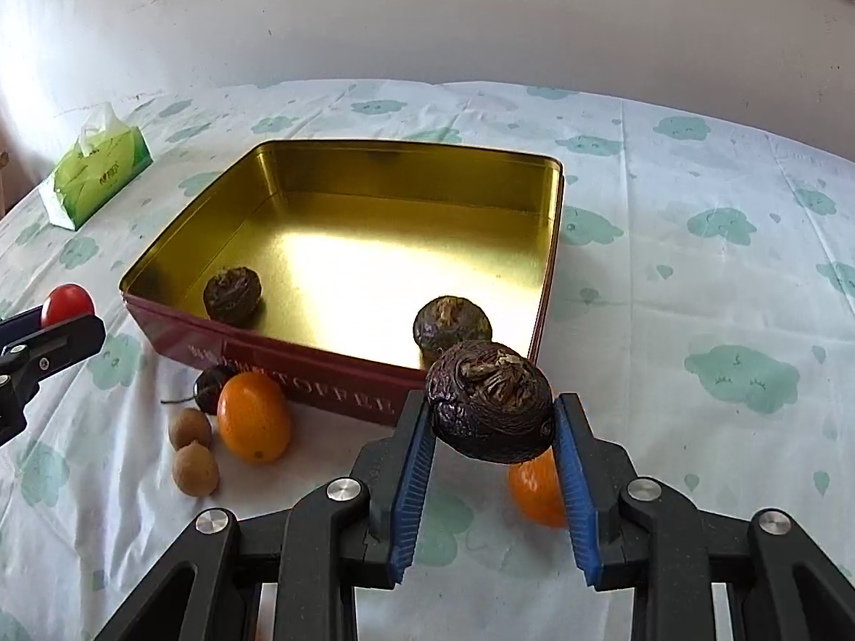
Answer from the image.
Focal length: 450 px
The dark wrinkled fruit at pixel [489, 399] has a width of three centimetres.
